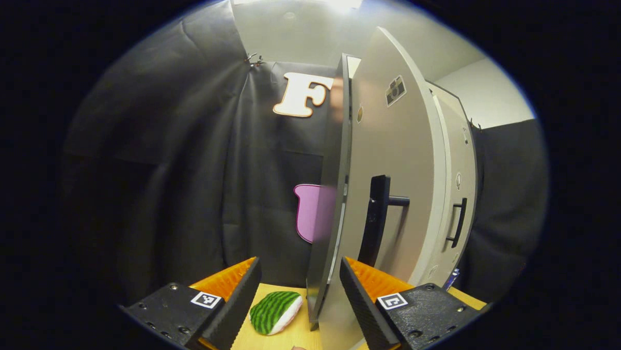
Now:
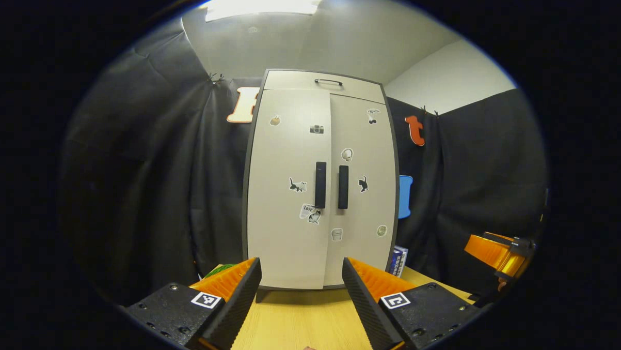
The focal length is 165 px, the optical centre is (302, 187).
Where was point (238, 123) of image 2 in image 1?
[288, 115]
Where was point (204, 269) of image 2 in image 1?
hidden
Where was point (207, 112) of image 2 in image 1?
[245, 100]
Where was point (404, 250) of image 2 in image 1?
[457, 271]
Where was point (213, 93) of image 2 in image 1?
[251, 77]
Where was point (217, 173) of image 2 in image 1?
[259, 178]
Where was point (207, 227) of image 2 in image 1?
[243, 244]
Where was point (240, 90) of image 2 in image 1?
[288, 75]
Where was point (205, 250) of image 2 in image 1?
hidden
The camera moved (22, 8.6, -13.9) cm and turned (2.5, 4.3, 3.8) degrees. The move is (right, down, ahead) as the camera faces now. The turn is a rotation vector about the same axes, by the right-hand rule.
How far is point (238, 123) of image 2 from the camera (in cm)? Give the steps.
In image 1: (288, 115)
Lens distortion: too large to triangulate
Estimated depth ≈ 81.1 cm
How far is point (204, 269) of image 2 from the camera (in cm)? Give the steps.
In image 1: hidden, so can't triangulate
Estimated depth ≈ 68.8 cm
